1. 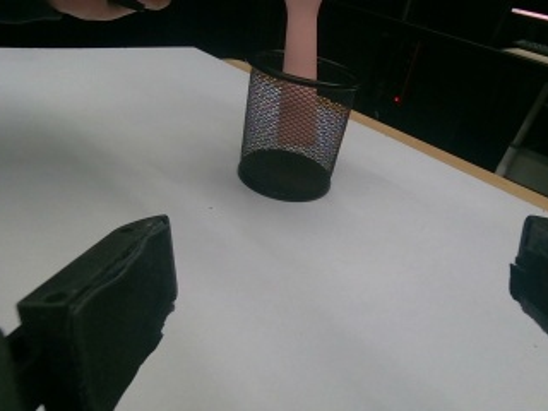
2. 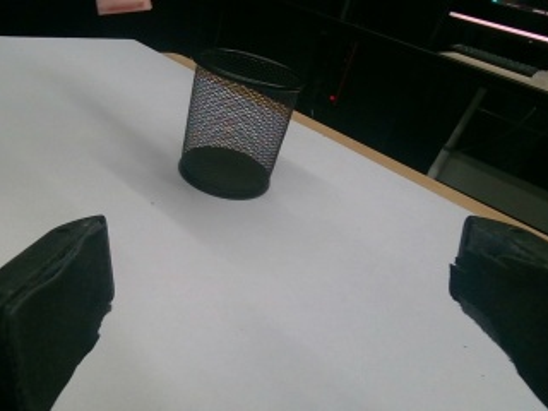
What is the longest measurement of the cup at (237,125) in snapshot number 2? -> 12.7 cm
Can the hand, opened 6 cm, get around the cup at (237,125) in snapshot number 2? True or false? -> False
